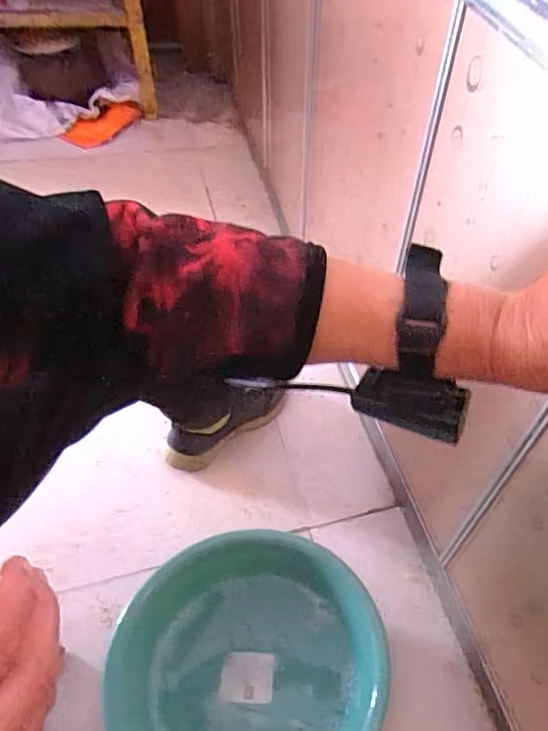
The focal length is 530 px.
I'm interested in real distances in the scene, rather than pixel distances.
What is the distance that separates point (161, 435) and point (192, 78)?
149.2 cm

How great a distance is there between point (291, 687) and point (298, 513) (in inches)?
10.93

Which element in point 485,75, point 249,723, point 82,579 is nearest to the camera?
point 485,75

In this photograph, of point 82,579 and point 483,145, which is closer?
point 483,145

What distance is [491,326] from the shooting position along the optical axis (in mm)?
272

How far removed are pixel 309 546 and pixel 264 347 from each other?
49.9 centimetres

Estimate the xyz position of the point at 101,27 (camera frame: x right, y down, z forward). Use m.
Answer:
(-0.465, -0.936, 1.716)

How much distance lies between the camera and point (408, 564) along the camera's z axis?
0.81 m

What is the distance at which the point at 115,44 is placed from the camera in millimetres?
1730

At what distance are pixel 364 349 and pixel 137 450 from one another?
73.5 centimetres

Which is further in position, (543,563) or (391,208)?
(391,208)

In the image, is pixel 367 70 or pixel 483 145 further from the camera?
pixel 367 70

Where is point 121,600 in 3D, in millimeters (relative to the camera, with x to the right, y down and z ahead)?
(-221, 363, 791)

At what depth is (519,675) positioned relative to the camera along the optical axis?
21.30 inches

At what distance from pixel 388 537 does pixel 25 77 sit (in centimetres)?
168.8

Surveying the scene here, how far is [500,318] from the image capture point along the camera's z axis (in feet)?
0.89

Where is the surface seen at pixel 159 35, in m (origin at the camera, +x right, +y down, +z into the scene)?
(-0.348, -1.061, 1.960)

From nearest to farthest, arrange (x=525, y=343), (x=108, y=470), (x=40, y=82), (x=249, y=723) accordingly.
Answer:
(x=525, y=343), (x=249, y=723), (x=108, y=470), (x=40, y=82)

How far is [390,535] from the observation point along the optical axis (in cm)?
84.4

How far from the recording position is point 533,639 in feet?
1.66

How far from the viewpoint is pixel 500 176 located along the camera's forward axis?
0.47 metres

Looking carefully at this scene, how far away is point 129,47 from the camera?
174.5cm

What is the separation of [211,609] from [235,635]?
5.0cm
